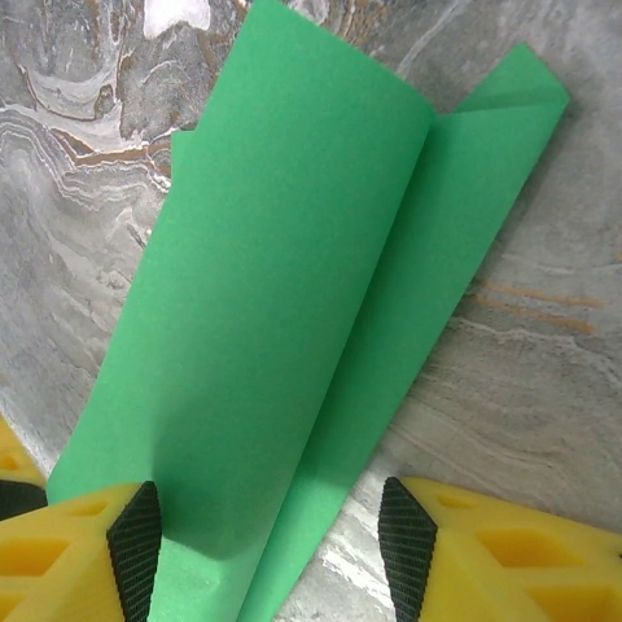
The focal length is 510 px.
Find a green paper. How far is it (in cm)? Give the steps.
Position in the image: (249, 307)
Endpoints: (155, 231), (413, 376)
Size in pixels = sqrt((413 - 155)^2 + (376 - 231)^2) = 296 px
Physical size ≈ 4.7 cm
Depth = focal length * physical size / size in pixels = 510 * 4.7 / 296 = 8.1 cm
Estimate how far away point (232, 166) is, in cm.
6.8
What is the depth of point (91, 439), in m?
0.092
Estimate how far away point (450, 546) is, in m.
0.066
